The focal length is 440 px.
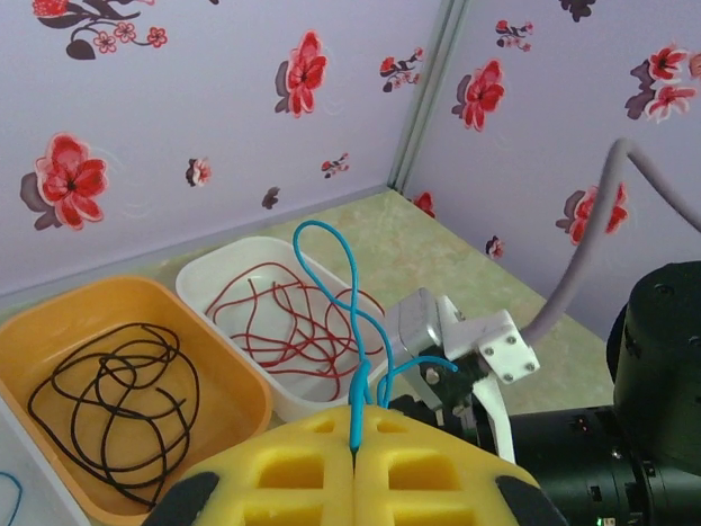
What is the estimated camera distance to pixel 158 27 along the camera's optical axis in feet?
1.526

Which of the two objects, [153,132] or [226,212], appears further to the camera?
[226,212]

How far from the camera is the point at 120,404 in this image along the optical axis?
424mm

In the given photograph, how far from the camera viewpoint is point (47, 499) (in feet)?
1.150

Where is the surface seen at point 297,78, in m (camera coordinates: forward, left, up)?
(0.626, 0.075, 0.262)

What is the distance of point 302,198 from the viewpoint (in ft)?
2.563

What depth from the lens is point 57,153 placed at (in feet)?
1.539

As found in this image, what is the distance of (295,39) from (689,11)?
0.493m

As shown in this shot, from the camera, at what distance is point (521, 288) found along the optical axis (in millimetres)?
724

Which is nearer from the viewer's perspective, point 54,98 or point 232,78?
point 54,98

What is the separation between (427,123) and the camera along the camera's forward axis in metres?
0.850

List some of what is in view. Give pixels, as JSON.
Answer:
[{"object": "light blue cable", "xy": [358, 403]}, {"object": "red cable", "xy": [288, 320]}]

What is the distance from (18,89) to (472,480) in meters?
0.521

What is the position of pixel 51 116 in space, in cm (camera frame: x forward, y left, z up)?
(44.5, 30.5, 14.9)

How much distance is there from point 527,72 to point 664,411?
664 mm

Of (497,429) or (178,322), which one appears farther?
(178,322)

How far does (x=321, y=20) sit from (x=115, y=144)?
1.031 ft

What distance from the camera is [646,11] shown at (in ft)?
1.872
